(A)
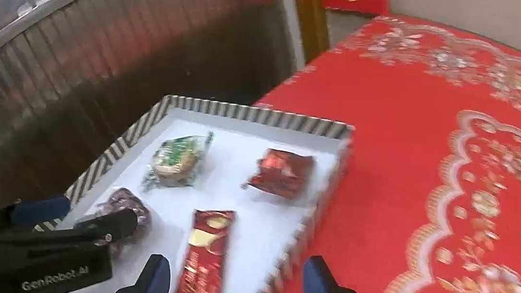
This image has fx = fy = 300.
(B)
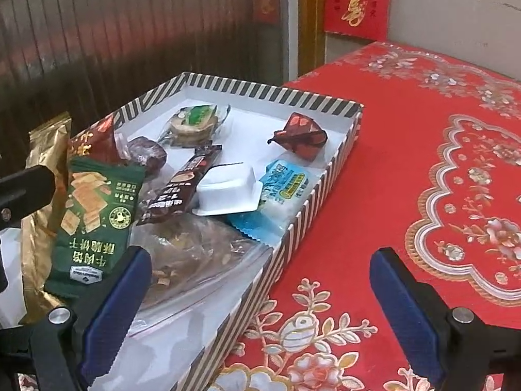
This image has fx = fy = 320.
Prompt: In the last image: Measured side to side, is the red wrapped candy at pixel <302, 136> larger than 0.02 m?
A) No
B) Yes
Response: B

